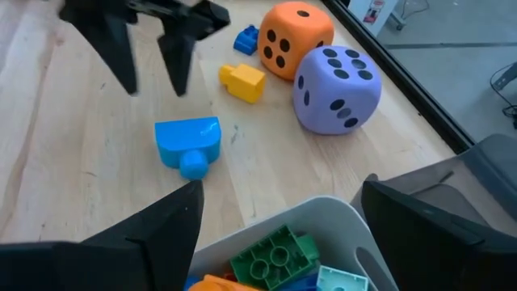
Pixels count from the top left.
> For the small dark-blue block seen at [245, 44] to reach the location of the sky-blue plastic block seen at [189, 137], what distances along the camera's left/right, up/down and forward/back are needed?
left: 46 mm; down: 146 mm; back: 144 mm
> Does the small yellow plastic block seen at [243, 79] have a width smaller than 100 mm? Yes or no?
yes
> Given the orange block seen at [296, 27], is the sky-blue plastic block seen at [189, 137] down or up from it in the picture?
down
